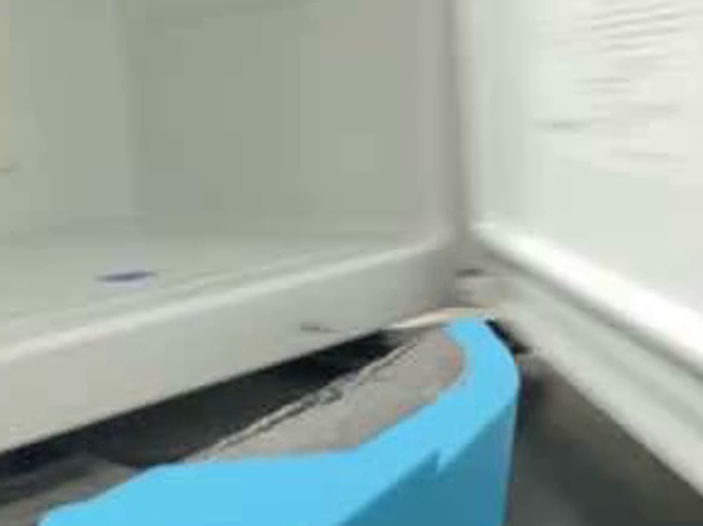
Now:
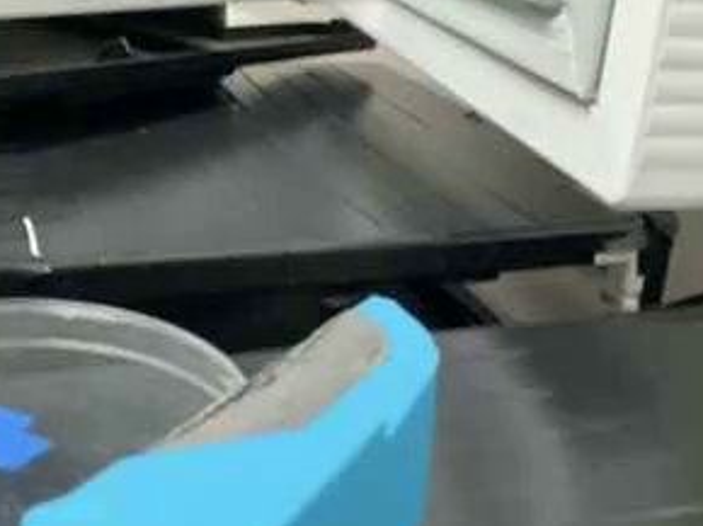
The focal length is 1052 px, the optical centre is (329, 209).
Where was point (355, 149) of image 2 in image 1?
[547, 487]
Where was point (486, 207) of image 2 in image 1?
out of view
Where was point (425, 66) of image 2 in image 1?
[609, 402]
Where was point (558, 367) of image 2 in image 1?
out of view
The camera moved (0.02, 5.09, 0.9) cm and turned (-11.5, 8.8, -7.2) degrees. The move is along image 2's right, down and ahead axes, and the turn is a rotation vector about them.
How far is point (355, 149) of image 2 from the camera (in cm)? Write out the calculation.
In image 1: (547, 487)
Lens distortion: small
Corrected for the turn = (547, 487) rotated by (11.5, -8.8, 7.2) degrees = (356, 281)
Disparity in y = 281 - 149 = 132 px
Pixels from centre = 281 - 209 = 72 px
Depth = (focal length * move down - pixels from centre * move ahead) / disparity = (1052 * 5.09 - 72 * 0.9) / 132 = (5354.68 - 64.8) / 132 = 5289.88 / 132 = 40.1 cm
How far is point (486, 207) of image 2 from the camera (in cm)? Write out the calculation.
In image 1: out of view, so can't triangulate
Depth: about 34.5 cm
